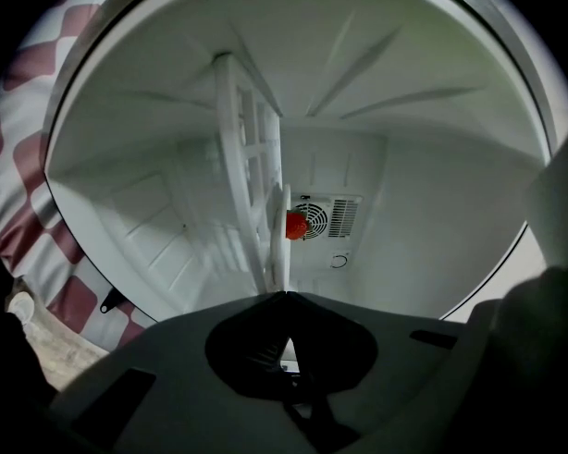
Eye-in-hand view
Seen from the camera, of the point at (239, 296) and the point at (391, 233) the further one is the point at (239, 296).
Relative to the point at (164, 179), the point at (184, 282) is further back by 5 cm.
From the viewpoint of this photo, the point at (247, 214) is 7 cm away.
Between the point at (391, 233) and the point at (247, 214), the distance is 22 cm.
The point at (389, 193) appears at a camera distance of 19 cm.
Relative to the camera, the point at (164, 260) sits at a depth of 20 cm.
